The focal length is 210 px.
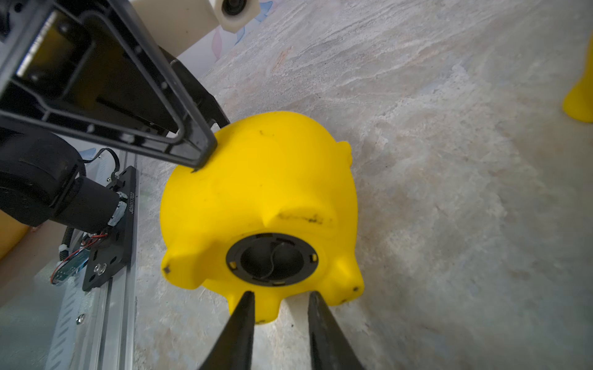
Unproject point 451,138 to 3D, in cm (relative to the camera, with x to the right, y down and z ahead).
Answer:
(12.4, -3.2, 15.3)

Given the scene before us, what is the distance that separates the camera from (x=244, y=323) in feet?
0.242

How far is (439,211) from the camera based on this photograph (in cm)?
13.4

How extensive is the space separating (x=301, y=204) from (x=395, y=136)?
0.137 meters

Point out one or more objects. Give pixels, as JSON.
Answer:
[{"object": "black plug", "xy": [271, 257]}]

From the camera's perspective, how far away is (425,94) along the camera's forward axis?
0.592ft

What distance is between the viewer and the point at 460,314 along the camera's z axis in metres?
0.107

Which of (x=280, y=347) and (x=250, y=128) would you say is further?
(x=280, y=347)

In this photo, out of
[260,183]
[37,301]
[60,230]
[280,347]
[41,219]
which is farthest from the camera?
[60,230]

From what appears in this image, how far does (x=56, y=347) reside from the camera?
23.4 centimetres

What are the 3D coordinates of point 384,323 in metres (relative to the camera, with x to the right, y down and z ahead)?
(0.058, 0.074, 0.119)

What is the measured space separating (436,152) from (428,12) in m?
0.181

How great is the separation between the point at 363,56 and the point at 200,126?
0.232 m

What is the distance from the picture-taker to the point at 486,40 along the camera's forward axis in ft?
0.587

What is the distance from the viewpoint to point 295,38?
0.348 metres

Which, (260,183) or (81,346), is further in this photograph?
(81,346)

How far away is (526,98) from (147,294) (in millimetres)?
354

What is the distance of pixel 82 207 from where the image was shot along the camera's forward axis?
270 mm
